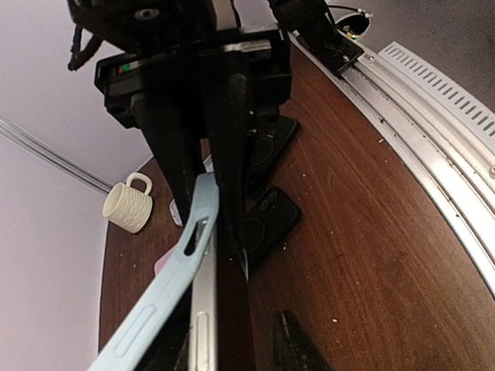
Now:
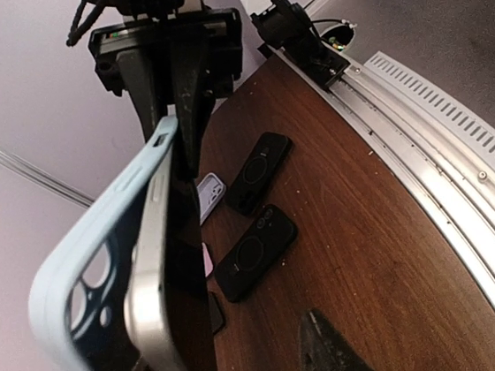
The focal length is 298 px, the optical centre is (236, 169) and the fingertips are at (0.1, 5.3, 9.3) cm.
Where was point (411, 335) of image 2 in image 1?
[413, 328]
